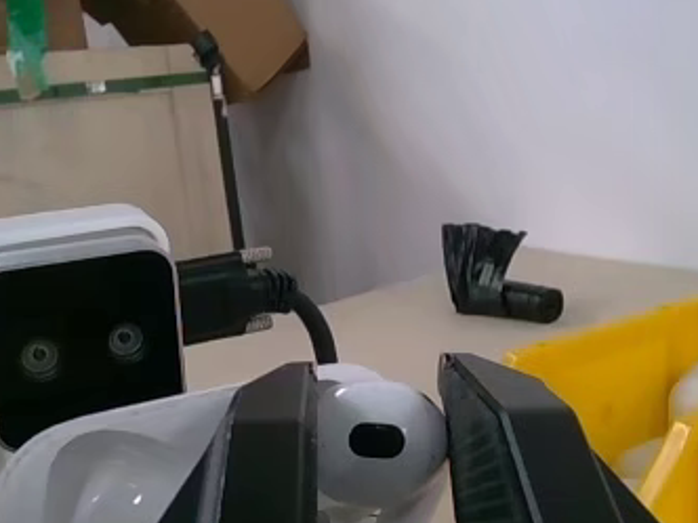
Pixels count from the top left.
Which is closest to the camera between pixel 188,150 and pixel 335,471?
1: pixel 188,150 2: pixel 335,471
2
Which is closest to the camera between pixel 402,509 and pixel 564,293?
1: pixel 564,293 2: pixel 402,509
2
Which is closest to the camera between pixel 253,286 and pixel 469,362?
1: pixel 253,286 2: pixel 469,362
2
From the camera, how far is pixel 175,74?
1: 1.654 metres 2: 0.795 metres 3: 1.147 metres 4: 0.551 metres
3
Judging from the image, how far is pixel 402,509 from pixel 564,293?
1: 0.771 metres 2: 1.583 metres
1
